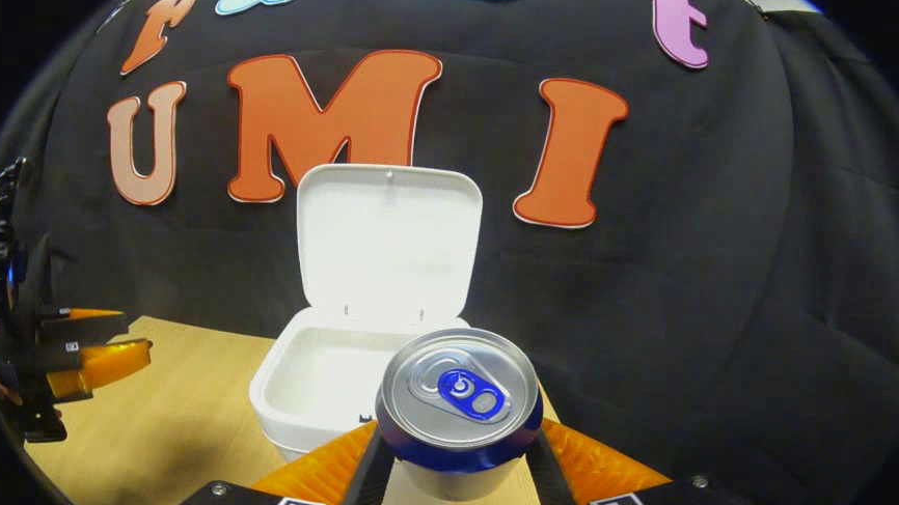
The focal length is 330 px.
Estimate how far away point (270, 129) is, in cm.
40.5
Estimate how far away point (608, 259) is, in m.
0.580
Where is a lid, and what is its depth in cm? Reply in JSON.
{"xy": [388, 217], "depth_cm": 30.8}
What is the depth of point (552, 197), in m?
0.510
